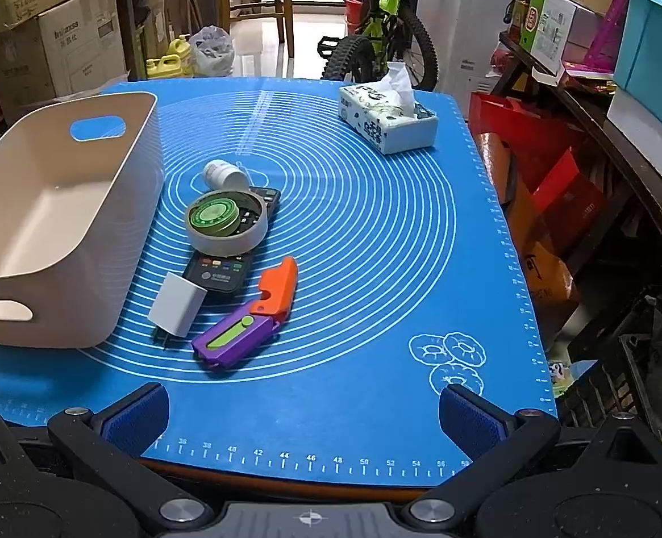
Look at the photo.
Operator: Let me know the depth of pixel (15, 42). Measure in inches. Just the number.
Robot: 30.3
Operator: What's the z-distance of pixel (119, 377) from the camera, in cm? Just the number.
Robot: 32.1
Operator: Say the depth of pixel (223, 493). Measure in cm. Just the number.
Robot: 28.1
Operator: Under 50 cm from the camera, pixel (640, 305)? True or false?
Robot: false
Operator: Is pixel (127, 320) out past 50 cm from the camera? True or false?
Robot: false
